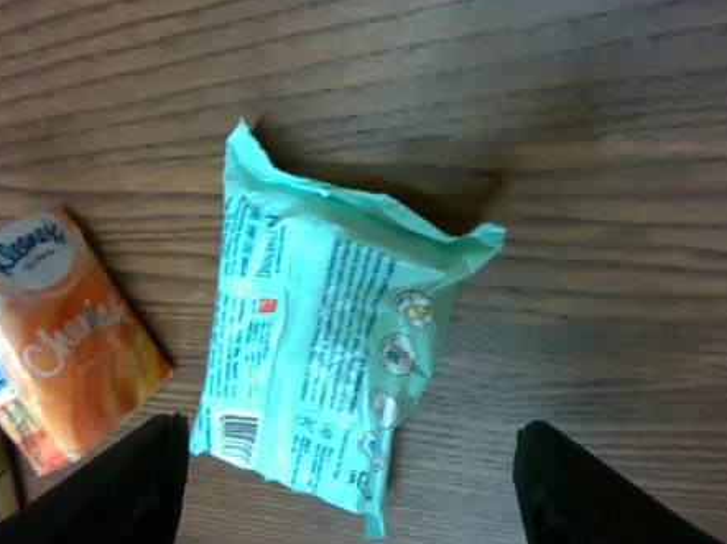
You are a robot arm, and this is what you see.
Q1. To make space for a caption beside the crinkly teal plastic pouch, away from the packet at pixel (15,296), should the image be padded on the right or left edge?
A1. right

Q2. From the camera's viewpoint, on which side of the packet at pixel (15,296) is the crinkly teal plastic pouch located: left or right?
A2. right

